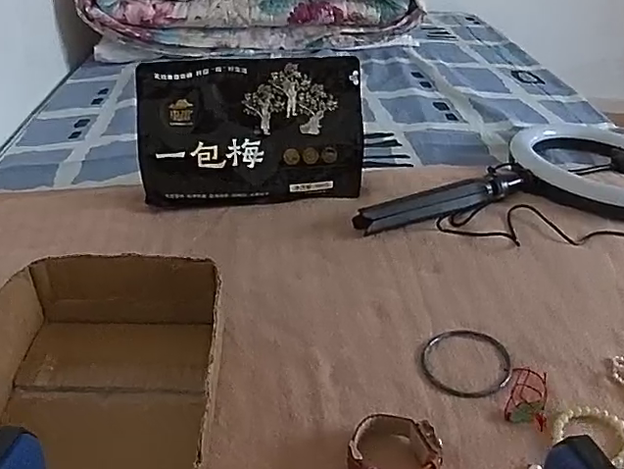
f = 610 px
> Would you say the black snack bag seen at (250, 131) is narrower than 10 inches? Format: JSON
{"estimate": true}
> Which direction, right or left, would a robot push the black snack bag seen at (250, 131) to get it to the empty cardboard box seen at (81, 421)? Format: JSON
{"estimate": "left"}
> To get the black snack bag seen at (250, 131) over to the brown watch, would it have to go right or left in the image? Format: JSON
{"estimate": "right"}
